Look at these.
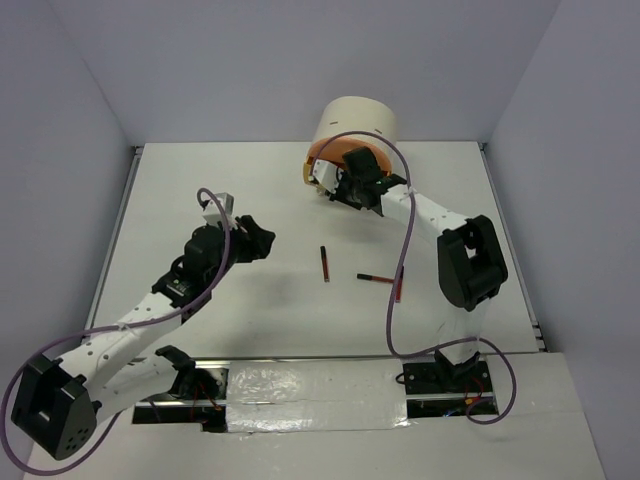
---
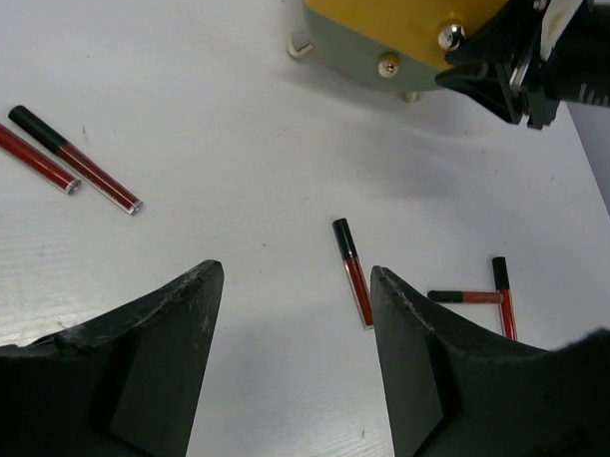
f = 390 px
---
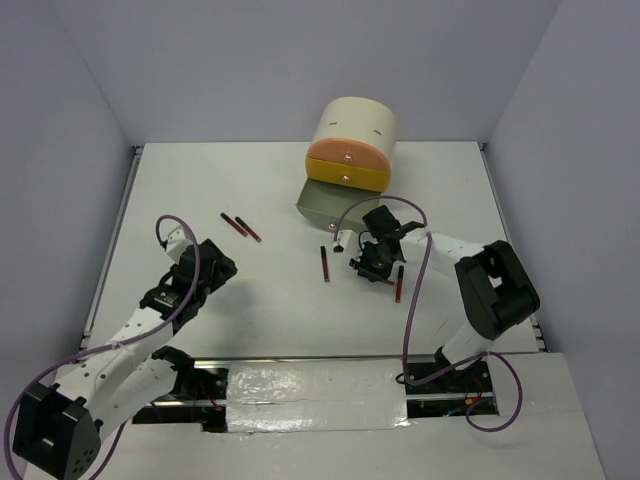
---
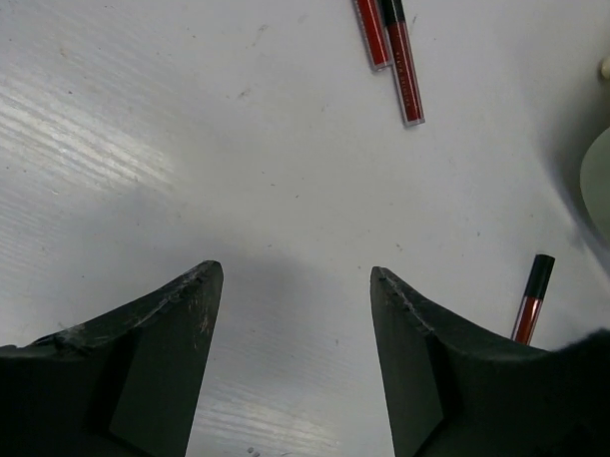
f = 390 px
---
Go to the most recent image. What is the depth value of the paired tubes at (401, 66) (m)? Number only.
0.251
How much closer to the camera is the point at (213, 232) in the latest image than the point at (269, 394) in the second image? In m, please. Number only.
0.085
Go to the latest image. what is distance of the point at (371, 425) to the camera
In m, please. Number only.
0.269
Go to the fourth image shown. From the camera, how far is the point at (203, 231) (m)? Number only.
0.213
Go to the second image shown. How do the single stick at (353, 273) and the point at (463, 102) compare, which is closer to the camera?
single stick at (353, 273)
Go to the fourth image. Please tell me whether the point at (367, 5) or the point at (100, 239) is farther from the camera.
point at (367, 5)
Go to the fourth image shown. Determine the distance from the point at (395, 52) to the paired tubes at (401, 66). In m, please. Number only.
0.010
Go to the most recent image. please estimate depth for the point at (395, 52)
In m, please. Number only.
0.251
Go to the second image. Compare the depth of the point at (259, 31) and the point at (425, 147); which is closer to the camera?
point at (259, 31)
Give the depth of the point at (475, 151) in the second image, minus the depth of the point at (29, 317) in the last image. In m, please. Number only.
0.326
